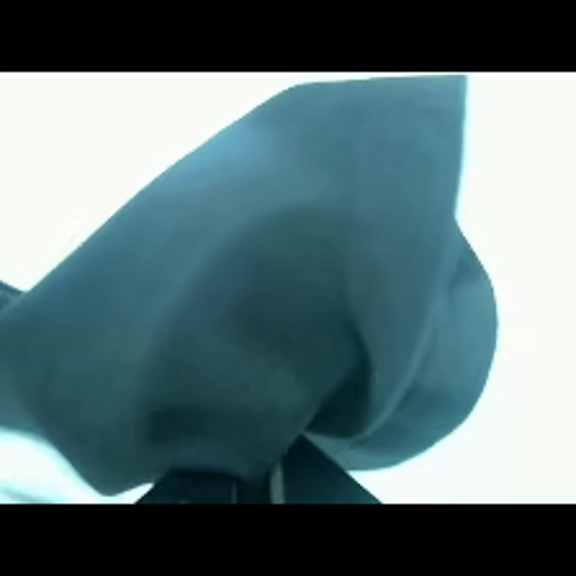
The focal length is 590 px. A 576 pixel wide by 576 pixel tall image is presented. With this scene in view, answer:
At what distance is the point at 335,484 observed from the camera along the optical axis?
140 millimetres
